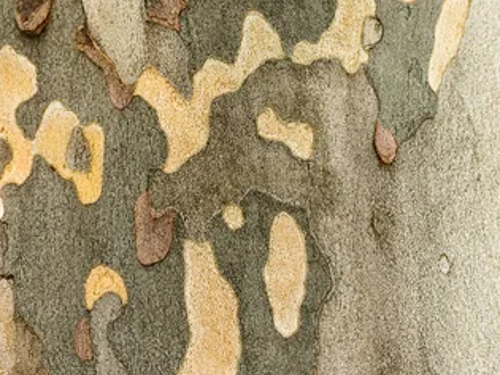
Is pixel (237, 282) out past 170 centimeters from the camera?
No
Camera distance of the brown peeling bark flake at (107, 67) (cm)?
That's 100.5 centimeters.
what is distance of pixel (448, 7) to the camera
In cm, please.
Looks like 102.2 centimeters.
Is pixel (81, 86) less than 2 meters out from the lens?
Yes
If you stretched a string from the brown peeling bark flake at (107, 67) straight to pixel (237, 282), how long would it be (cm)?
~14.7 centimeters
